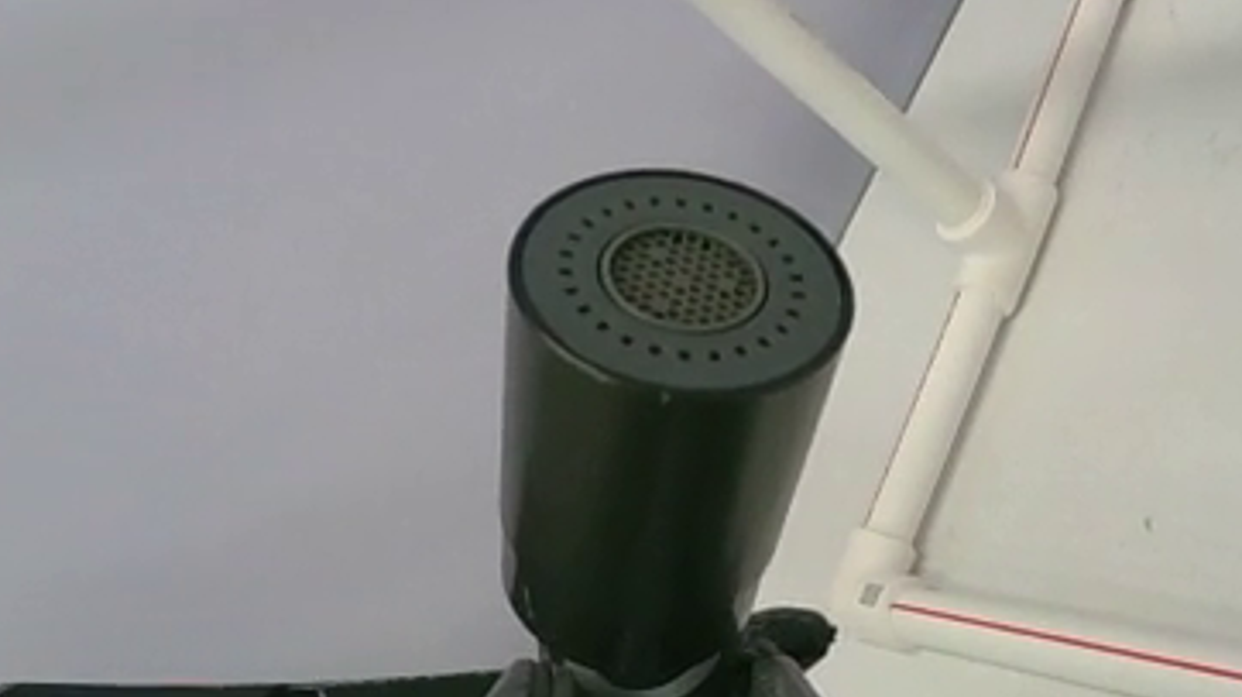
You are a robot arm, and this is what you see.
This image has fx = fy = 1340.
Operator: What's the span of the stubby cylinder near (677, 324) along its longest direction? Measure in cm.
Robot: 4.8 cm
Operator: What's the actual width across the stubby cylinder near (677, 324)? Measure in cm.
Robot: 2.7 cm
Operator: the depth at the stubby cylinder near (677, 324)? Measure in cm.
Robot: 10.7 cm
